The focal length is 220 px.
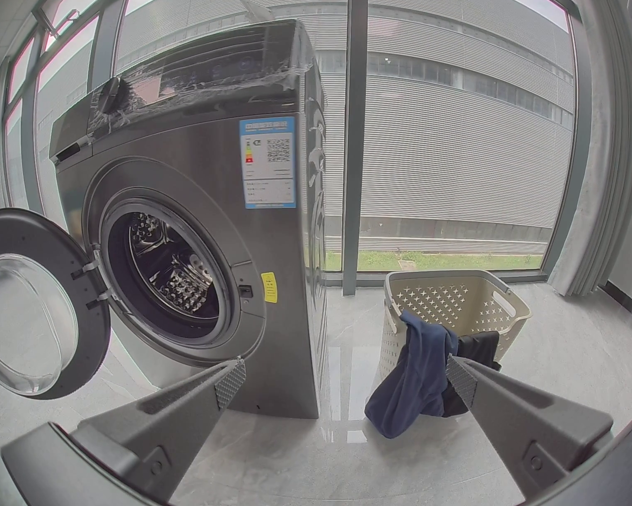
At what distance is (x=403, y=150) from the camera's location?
0.905 m

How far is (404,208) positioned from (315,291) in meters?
0.813

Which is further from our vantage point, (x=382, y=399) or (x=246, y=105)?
(x=382, y=399)

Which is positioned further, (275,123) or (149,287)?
(149,287)

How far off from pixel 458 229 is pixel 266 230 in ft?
3.784

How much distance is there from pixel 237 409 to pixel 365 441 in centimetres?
37.6

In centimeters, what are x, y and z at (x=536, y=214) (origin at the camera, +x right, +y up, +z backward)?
(139.5, 25.6, -93.3)

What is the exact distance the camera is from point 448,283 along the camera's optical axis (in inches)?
23.63

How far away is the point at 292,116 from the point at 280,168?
0.063m

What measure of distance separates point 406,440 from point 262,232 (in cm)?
64.2

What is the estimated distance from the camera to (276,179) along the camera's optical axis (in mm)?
254

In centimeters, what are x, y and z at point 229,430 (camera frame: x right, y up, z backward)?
(-26.3, -50.9, -49.3)

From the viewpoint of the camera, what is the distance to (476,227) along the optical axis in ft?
3.370

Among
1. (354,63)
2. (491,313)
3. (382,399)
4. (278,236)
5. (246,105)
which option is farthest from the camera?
(354,63)

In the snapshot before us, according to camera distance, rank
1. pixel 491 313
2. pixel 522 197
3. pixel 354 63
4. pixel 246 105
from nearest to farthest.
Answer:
pixel 246 105 → pixel 491 313 → pixel 354 63 → pixel 522 197

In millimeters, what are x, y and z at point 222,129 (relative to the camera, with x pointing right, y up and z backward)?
(-117, 149, -232)

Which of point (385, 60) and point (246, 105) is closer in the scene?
point (246, 105)

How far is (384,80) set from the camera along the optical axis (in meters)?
0.776

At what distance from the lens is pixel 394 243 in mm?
1111

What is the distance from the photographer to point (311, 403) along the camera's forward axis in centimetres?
47.2

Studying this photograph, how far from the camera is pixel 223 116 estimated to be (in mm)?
226

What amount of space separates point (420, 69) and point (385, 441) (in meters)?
1.427

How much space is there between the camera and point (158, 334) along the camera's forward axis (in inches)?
17.00
